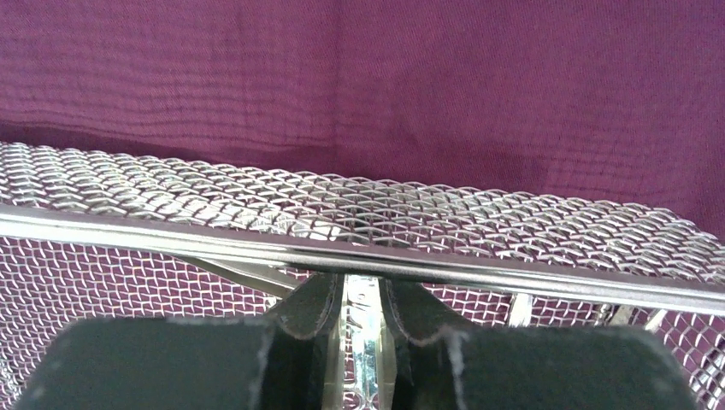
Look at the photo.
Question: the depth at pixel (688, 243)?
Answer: Approx. 10.6 centimeters

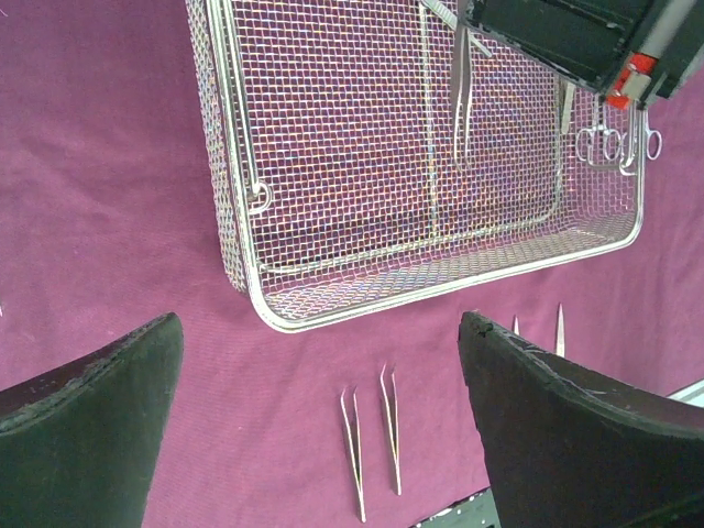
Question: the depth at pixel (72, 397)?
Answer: Approx. 8.1 centimeters

